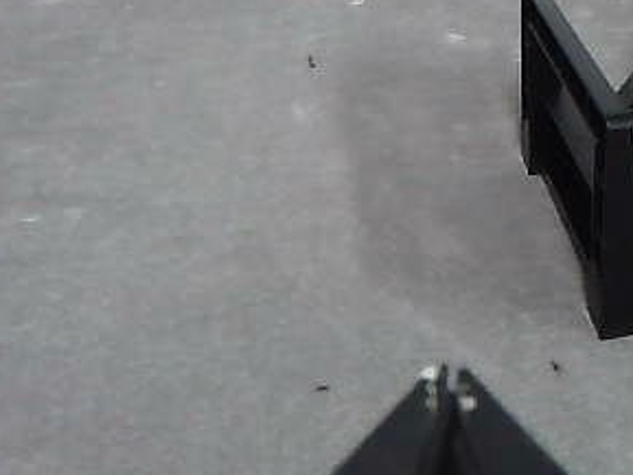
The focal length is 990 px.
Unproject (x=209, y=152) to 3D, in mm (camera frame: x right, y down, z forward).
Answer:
(-47, -38, 445)

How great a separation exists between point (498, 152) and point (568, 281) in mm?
93

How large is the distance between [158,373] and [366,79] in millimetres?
214

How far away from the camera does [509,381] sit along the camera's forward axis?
30.2 cm

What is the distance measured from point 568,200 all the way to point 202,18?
291 millimetres

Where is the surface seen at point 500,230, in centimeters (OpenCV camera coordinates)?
(6.9, -0.2, 36.8)

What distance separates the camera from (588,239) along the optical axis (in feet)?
1.072

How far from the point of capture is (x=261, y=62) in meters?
0.520

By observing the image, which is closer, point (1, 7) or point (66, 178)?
point (66, 178)

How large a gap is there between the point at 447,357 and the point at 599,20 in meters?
0.275

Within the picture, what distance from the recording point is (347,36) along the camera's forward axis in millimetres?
535

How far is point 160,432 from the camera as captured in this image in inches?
12.04

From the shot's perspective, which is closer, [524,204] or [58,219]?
[524,204]

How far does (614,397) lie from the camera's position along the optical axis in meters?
0.291

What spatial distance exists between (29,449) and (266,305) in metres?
0.086

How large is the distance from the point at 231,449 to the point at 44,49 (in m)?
0.339

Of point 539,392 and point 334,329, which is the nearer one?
point 539,392

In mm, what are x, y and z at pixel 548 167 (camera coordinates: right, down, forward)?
(93, -28, 390)

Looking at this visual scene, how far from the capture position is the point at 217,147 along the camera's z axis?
1.470 ft

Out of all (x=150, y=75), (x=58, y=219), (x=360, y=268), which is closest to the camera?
(x=360, y=268)

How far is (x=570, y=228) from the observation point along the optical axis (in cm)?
35.7

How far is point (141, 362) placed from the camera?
0.334 m

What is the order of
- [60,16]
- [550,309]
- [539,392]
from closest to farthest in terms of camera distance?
[539,392], [550,309], [60,16]
